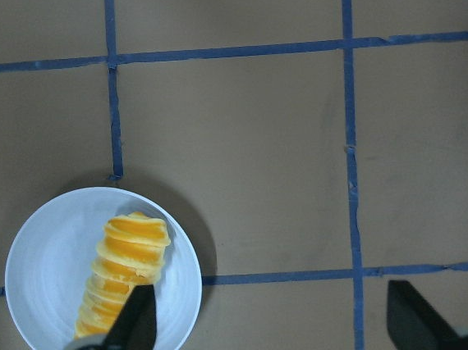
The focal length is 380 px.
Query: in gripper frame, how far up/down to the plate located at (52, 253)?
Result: It's 77 millimetres down.
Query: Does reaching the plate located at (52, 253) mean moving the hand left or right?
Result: It's left for the plate located at (52, 253).
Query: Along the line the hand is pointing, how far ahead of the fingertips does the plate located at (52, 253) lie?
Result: About 240 millimetres.
